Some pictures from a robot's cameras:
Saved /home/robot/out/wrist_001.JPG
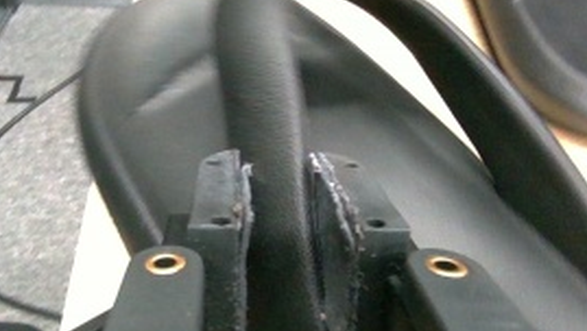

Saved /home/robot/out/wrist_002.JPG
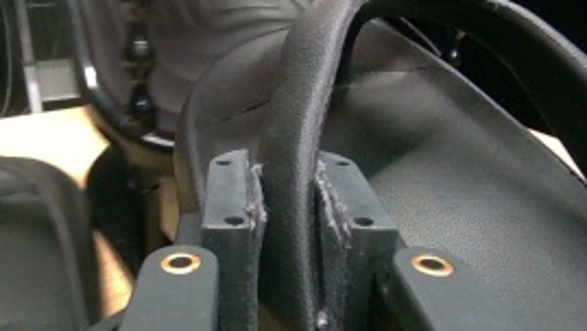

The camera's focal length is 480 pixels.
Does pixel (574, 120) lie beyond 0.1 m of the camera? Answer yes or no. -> Yes
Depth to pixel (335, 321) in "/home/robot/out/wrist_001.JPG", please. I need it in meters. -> Pixel (335, 321) in "/home/robot/out/wrist_001.JPG" sits about 0.088 m away.
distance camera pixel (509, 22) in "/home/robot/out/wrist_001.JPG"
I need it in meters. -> I'd say 0.216 m.
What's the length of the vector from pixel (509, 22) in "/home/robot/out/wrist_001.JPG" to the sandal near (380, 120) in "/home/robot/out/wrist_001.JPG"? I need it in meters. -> 0.077 m or so.
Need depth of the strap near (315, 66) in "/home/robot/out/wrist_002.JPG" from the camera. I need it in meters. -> 0.126 m, roughly.
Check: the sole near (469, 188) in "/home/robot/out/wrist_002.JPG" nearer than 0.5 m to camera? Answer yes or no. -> Yes
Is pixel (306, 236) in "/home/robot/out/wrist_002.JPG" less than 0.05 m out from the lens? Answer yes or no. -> No
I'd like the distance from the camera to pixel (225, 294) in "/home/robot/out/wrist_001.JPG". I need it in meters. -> Looks like 0.077 m.
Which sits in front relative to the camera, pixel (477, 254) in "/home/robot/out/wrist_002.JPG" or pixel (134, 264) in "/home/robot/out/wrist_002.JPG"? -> That's pixel (477, 254) in "/home/robot/out/wrist_002.JPG".
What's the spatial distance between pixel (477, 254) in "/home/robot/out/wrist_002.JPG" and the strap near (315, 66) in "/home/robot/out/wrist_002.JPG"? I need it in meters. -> Around 0.107 m.
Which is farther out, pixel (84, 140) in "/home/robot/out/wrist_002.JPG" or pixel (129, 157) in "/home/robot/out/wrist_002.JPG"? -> Pixel (84, 140) in "/home/robot/out/wrist_002.JPG" is more distant.
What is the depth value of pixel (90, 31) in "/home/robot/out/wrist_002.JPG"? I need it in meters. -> Approximately 0.270 m.
